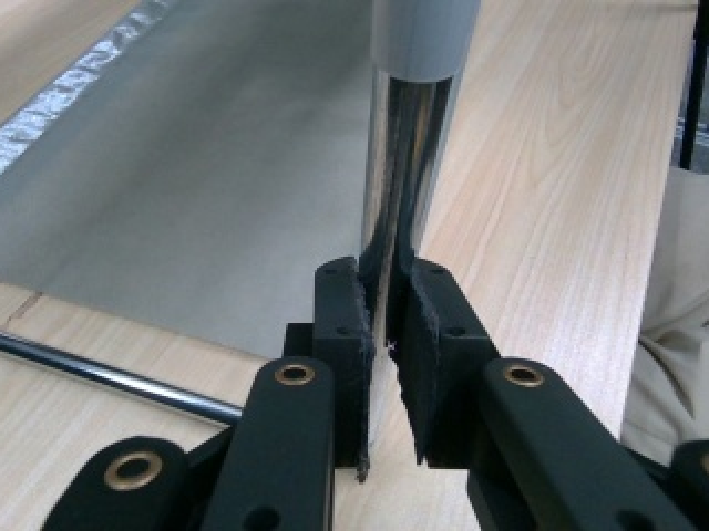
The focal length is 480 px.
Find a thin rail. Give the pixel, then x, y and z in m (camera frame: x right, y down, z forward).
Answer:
[56, 361], at (-0.135, 0.044, 0.212)

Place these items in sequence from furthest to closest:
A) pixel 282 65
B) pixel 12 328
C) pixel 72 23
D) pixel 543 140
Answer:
pixel 72 23, pixel 282 65, pixel 543 140, pixel 12 328

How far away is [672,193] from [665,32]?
0.13 meters

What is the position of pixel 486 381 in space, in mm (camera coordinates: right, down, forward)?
(20, 17, 73)

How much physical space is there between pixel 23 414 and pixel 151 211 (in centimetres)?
12.0

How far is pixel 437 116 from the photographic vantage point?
7.2 centimetres

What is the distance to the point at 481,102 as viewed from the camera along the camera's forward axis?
1.094 ft

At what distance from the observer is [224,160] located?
292mm

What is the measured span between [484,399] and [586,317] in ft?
0.62

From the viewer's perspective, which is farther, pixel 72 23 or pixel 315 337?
pixel 72 23

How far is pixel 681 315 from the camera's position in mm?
356

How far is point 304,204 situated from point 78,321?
0.13 metres

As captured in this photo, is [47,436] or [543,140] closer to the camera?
[47,436]

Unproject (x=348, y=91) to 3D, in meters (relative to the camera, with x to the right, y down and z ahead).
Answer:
(-0.004, -0.121, 0.335)

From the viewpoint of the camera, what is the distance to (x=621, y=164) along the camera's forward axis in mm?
302

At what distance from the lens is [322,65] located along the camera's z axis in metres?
0.35

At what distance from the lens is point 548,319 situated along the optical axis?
0.23 meters

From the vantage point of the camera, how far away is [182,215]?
0.27 metres
